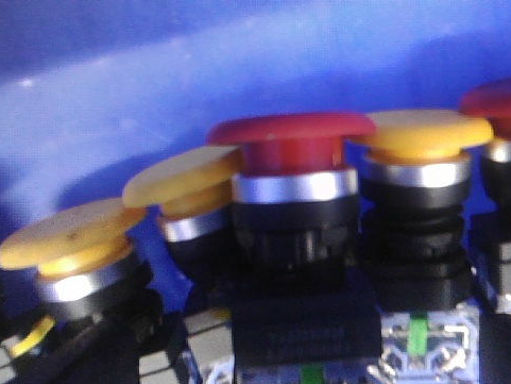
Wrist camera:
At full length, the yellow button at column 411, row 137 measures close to 0.031 metres.
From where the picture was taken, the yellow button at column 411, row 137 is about 0.126 metres away.
